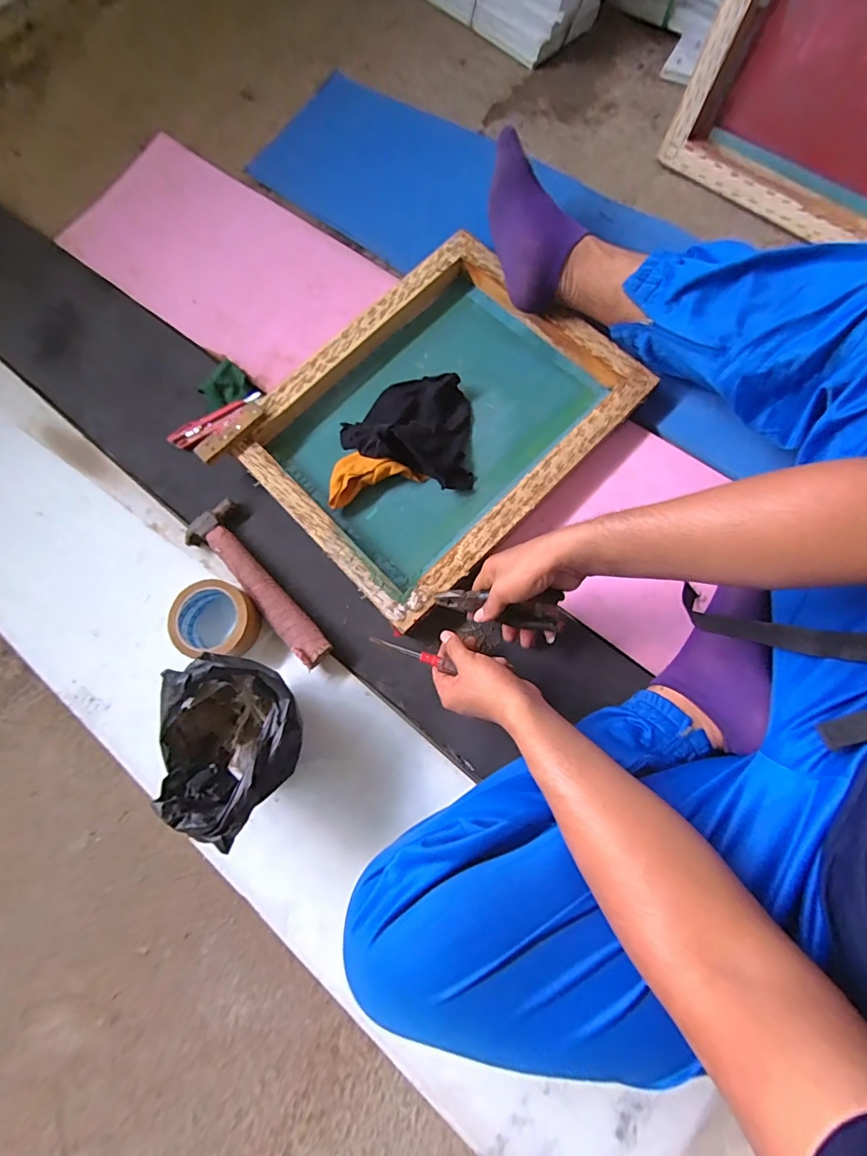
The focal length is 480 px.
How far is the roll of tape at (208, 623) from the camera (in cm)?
61.5
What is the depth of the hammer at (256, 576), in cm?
63.1
